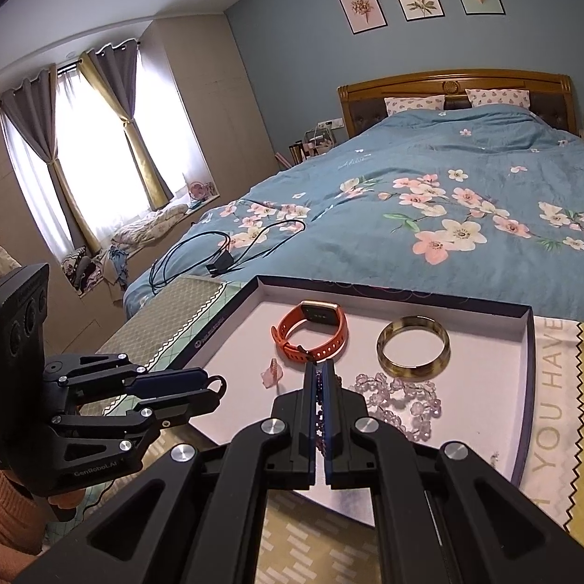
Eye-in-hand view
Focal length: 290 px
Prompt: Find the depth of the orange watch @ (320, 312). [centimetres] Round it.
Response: 28 centimetres

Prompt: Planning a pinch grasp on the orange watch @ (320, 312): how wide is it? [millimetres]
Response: 66 millimetres

